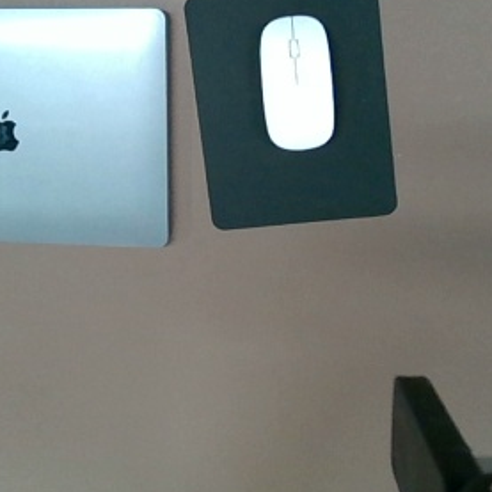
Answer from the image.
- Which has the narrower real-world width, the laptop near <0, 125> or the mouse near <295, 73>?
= mouse
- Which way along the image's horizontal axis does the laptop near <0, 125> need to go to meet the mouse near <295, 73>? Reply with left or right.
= right
